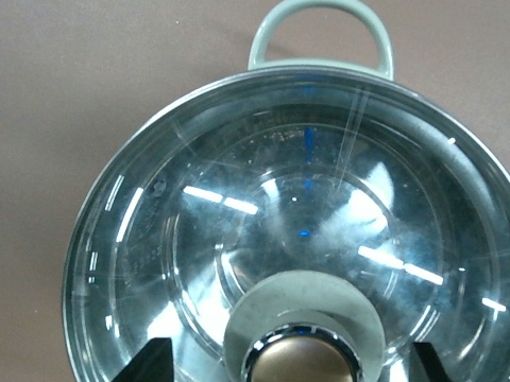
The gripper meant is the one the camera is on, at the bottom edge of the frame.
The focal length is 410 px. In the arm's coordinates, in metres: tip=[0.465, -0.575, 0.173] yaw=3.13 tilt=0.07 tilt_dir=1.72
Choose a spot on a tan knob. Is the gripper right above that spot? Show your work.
Tan knob: at (301, 381)
Spot straight below the gripper: (292, 363)
Error right in the picture ≈ 0.005 m
Error up in the picture ≈ 0.004 m
Picture right, in the arm's axes = (cos(yaw), sin(yaw)) = (cos(3.13), sin(3.13)) = (-1.000, 0.012)
Picture up, in the arm's axes = (-sin(yaw), cos(yaw)) = (-0.012, -1.000)
Move = error right * picture right + error up * picture up = 0.005 * (-1.000, 0.012) + 0.004 * (-0.012, -1.000) = (-0.005, -0.004) m
New position = tip + move = (0.465, -0.575) + (-0.005, -0.004) = (0.460, -0.579) m
Length of the move = sqrt((-0.005)^2 + (-0.004)^2) = 0.006 m
Lined up (within 0.02 m)? 0.006 < 0.02, so yes
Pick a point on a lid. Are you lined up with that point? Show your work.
Lid: at (299, 169)
Spot straight below the gripper: (292, 363)
Error right in the picture ≈ 0.000 m
Error up in the picture ≈ 0.070 m
Picture right, in the arm's axes = (cos(yaw), sin(yaw)) = (cos(3.13), sin(3.13)) = (-1.000, 0.012)
Picture up, in the arm's axes = (-sin(yaw), cos(yaw)) = (-0.012, -1.000)
Move = error right * picture right + error up * picture up = 0.000 * (-1.000, 0.012) + 0.070 * (-0.012, -1.000) = (-0.001, -0.070) m
New position = tip + move = (0.465, -0.575) + (-0.001, -0.070) = (0.464, -0.645) m
Length of the move = sqrt((-0.001)^2 + (-0.070)^2) = 0.070 m
Lined up (within 0.02 m)? 0.070 >= 0.02, so no
